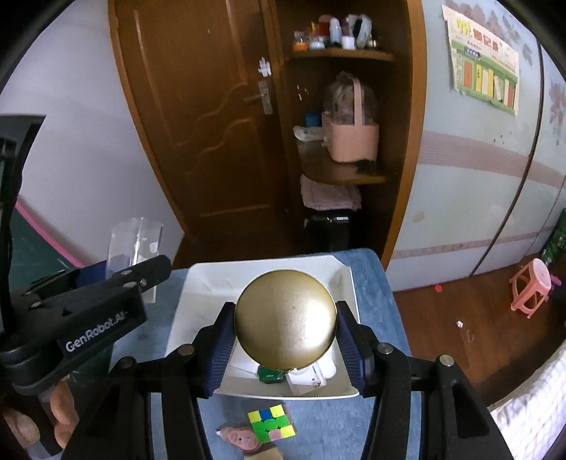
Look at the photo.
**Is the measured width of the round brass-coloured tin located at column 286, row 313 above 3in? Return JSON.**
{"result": false}

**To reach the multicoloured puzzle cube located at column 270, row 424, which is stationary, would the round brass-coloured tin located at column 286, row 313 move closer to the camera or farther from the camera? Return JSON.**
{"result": "farther"}

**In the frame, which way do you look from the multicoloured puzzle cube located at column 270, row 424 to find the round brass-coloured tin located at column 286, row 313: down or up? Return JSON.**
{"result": "up"}

